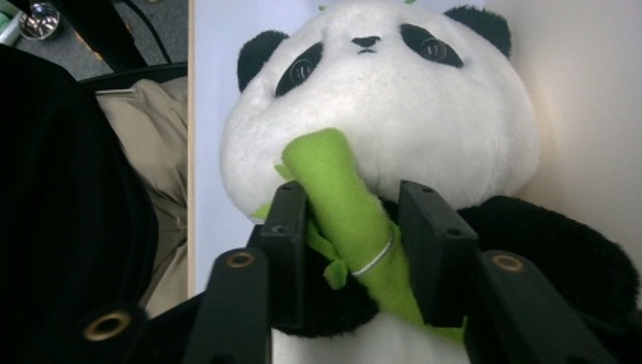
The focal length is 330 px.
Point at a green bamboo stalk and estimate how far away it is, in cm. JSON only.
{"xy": [336, 182], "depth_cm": 9.2}
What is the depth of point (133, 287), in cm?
30.9
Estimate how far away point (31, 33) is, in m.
1.057
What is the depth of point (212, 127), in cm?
23.5
